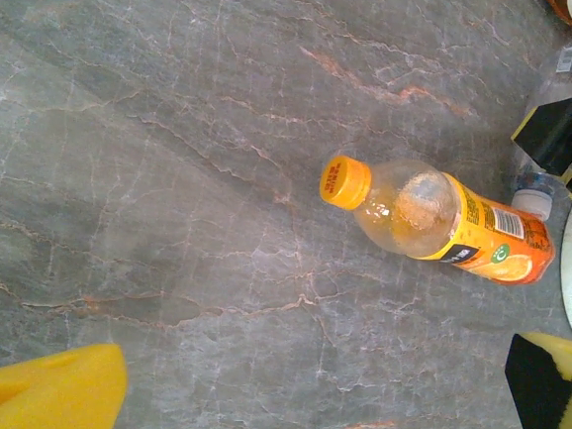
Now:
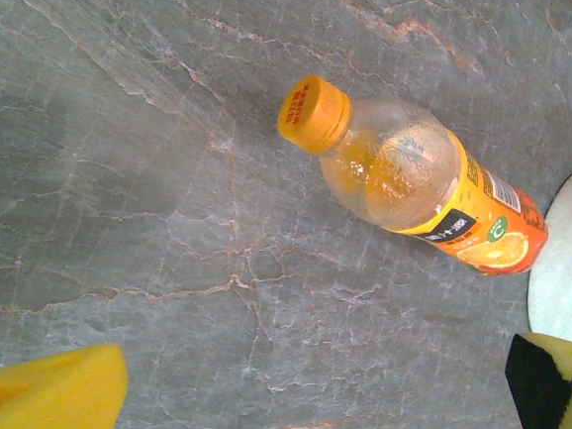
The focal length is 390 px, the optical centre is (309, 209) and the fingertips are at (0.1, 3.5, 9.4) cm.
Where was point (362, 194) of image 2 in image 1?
[388, 233]
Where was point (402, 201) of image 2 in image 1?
[417, 237]
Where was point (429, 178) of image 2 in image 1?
[436, 219]
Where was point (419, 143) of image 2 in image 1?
[424, 193]
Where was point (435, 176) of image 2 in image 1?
[441, 218]
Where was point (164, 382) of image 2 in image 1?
[259, 381]
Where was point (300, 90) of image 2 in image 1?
[334, 166]
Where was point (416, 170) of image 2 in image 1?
[425, 214]
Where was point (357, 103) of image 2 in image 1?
[375, 168]
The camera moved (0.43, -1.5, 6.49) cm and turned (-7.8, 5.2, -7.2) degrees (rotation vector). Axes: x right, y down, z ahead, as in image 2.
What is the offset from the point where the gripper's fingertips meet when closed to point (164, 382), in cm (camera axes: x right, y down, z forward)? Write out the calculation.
Same point in image 1: (259, 381)
Lens distortion: small
Without the rotation = (259, 381) rotated by (7.8, -5.2, 7.2) degrees = (208, 314)
Disparity in y = 314 - 382 = -68 px
Pixels from centre = 314 - 209 = 105 px
Depth = (focal length * move down - pixels from centre * move ahead) / disparity = (390 * (-1.5) - 105 * 6.49) / (-68) = (-585 - 681.45) / (-68) = -1266.45 / (-68) = 18.6 cm
Right of the camera = (x - centre x) * depth / focal length = (164 - 309) * 18.6 / 390 = -6.9 cm
Down from the camera = (y - centre y) * depth / focal length = (382 - 209) * 18.6 / 390 = 8.3 cm
From the fingertips = (right, down, depth) - fingertips = (-6.9, 8.3, 18.6) - (0.1, 3.5, 9.4) = (-7.0, 4.8, 9.2) cm
Between the fingers? no
